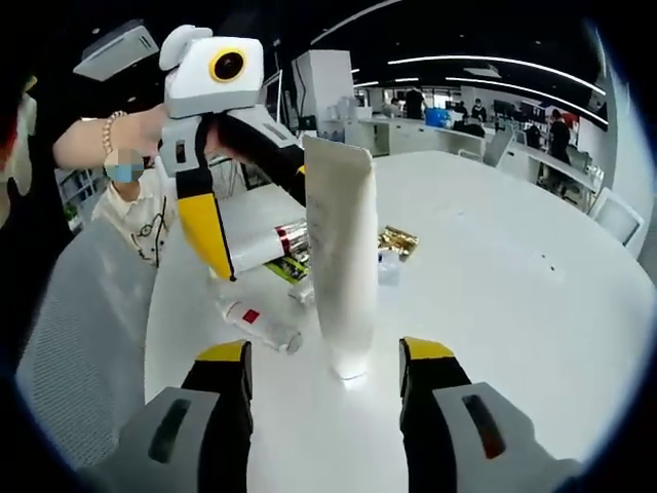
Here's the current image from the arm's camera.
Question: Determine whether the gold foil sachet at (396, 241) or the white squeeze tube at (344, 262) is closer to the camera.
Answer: The white squeeze tube

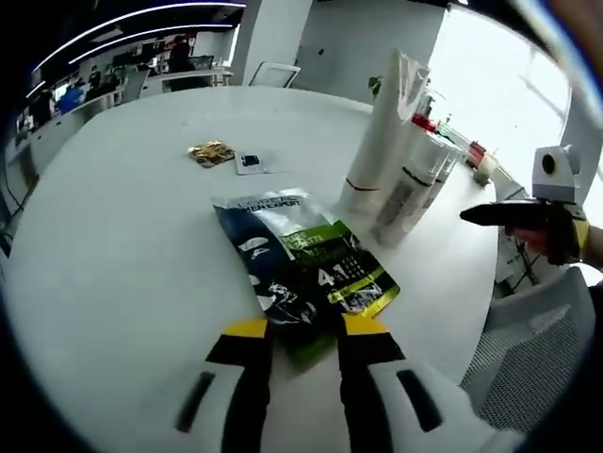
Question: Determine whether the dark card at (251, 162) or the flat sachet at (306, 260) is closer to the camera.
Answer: The flat sachet

